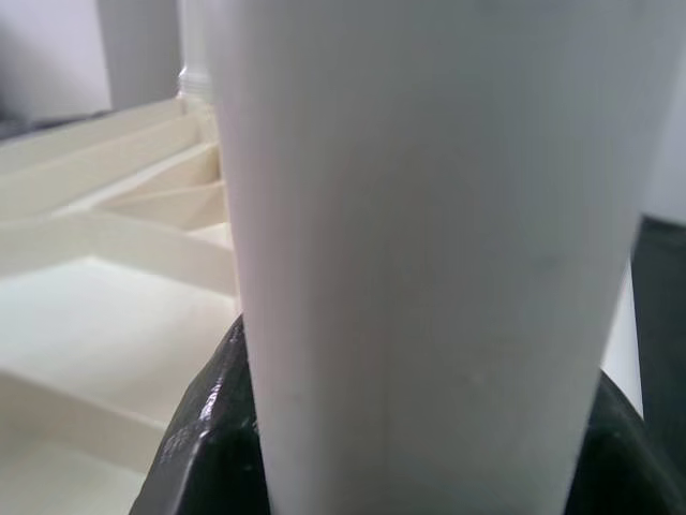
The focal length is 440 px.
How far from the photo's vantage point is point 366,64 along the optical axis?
1.70 inches

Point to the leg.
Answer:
(417, 235)

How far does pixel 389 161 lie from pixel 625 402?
0.165 ft

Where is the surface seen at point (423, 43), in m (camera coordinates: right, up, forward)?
(0.008, 0.020, 0.042)

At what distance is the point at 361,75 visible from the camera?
44 millimetres

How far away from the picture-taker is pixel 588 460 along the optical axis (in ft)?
0.202

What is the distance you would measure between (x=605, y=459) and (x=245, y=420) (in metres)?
0.051

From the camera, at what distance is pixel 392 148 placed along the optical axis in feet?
0.146

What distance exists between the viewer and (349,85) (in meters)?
0.044

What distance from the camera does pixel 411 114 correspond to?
44 mm

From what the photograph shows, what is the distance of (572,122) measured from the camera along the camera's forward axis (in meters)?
0.045

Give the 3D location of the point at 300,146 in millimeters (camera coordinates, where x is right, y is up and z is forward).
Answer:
(-4, 12, 48)

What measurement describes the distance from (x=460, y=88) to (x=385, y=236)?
17mm

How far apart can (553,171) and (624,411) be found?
39 millimetres

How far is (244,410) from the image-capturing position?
0.060 meters
